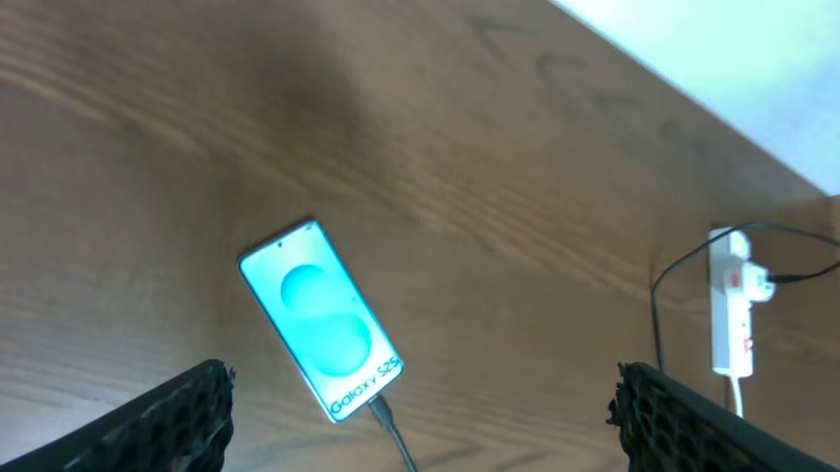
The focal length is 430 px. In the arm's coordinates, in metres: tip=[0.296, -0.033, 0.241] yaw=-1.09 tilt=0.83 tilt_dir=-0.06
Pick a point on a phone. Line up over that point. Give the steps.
Phone: pixel (322, 316)
Going straight down, the gripper lands at: (252, 349)
Offset right in the image ≈ 0.048 m
Offset up in the image ≈ 0.025 m
Image right, in the arm's axes = (cos(yaw), sin(yaw)) = (cos(-1.09), sin(-1.09)) = (0.462, -0.887)
Image up, in the arm's axes = (-sin(yaw), cos(yaw)) = (0.887, 0.462)
Move = offset right * image right + offset up * image up = 0.048 * (0.462, -0.887) + 0.025 * (0.887, 0.462) = (0.044, -0.031) m
New position = tip + move = (0.296, -0.033) + (0.044, -0.031) = (0.340, -0.064) m
Length of the move = sqrt(0.044^2 + (-0.031)^2) = 0.054 m
Lined up before the move (within 0.02 m)? 0.054 >= 0.02, so no
